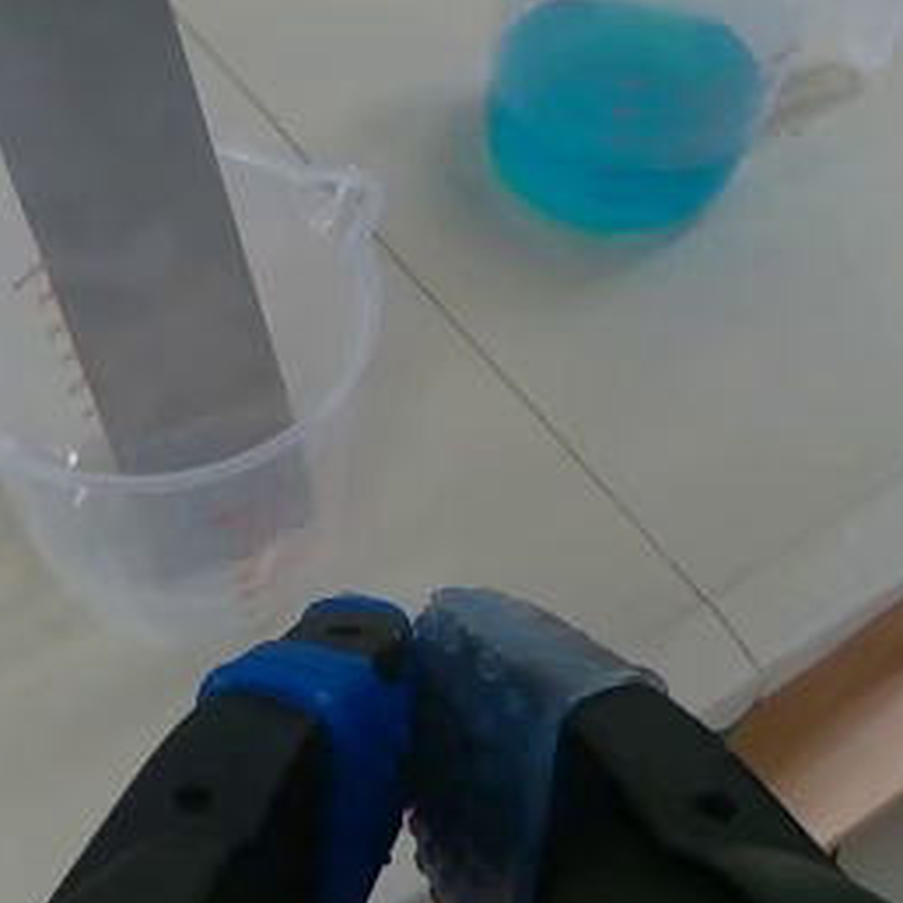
the blue solution est. width: 7.2cm
